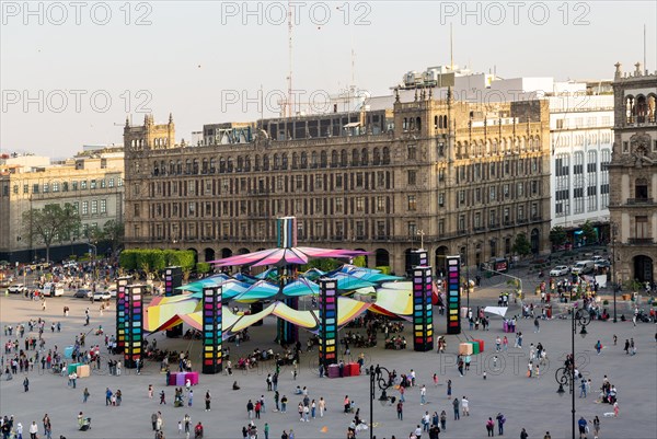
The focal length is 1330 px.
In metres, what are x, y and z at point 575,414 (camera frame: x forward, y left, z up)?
(77.75, -14.41, -11.37)

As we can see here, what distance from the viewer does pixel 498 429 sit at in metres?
74.4

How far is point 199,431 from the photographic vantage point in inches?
2968

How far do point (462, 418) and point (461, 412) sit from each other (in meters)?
1.27

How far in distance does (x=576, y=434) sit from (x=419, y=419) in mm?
9621

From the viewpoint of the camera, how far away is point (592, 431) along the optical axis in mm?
74125

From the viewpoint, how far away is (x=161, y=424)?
77688mm

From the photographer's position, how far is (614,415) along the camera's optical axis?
254 feet

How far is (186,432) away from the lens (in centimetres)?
7644

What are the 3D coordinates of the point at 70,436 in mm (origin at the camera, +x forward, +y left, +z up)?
(77188, 14940, -12561)

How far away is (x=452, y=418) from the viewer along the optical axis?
7894cm

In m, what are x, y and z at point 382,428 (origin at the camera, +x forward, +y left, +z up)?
(76.56, -3.11, -12.02)

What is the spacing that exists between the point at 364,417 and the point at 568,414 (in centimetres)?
1203

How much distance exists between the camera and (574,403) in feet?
242
